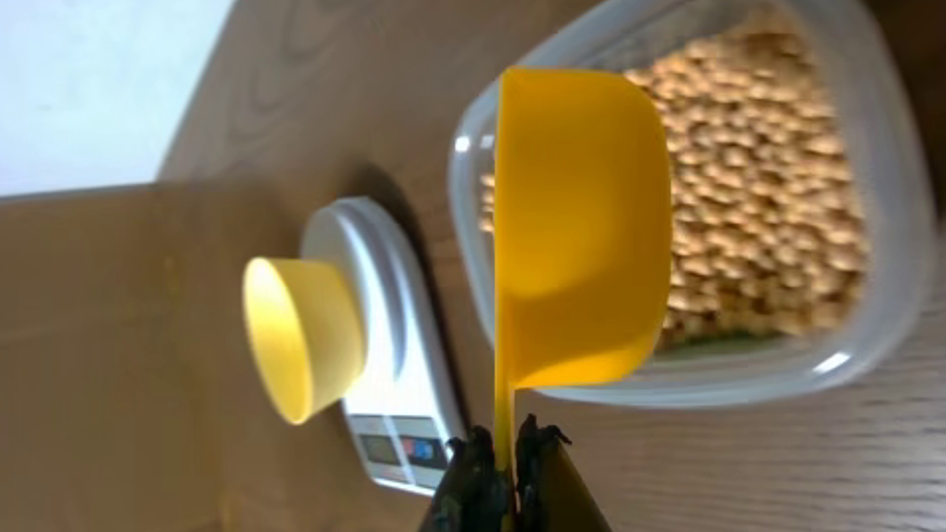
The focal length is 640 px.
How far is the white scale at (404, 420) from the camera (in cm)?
45.6
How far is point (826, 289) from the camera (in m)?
0.170
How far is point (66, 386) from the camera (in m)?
1.018
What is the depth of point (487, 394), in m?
0.401
